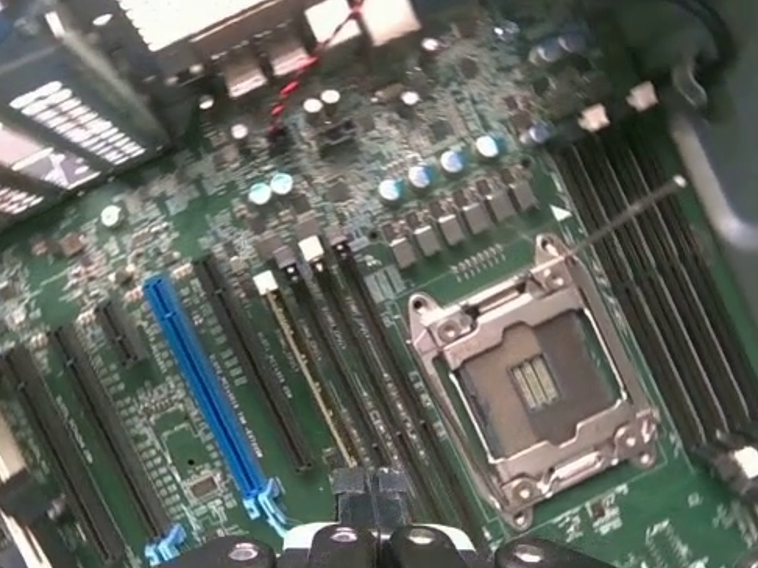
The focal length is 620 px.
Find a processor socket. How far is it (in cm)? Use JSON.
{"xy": [534, 376], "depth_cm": 24.2}
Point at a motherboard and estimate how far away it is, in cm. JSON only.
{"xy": [347, 283], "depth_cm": 23.8}
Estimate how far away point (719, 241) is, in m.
0.245
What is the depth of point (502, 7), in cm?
24.1
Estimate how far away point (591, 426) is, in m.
0.239
